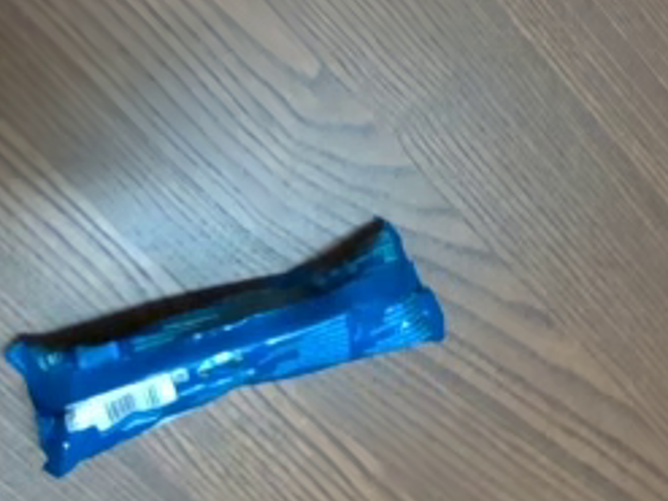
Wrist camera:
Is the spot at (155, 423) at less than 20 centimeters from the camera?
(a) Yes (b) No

b

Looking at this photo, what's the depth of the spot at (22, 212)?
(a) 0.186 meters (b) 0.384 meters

b

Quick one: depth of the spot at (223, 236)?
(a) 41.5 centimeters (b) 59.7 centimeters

a

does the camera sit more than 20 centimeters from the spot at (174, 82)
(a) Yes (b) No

a

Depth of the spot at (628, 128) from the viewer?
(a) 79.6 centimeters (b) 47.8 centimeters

b

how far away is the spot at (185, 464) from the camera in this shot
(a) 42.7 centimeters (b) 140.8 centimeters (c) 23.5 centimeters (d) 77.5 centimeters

a

